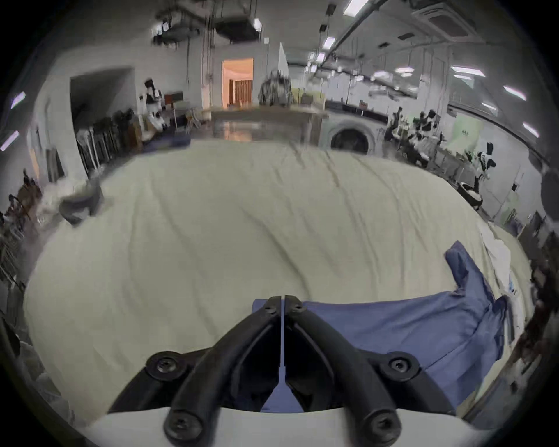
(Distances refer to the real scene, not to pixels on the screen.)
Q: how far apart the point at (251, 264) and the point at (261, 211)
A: 12.9 cm.
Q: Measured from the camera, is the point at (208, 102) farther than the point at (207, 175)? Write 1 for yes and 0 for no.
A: 1
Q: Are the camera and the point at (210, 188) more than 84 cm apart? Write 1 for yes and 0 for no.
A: 0
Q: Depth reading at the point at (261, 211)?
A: 34.0 cm.
